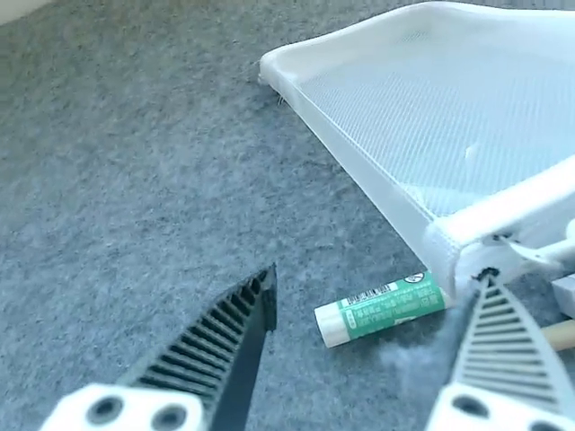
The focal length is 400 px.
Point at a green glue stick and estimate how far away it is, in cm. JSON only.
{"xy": [382, 307], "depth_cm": 19.0}
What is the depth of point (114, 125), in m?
0.311
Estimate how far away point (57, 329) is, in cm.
23.8
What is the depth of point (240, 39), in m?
0.329
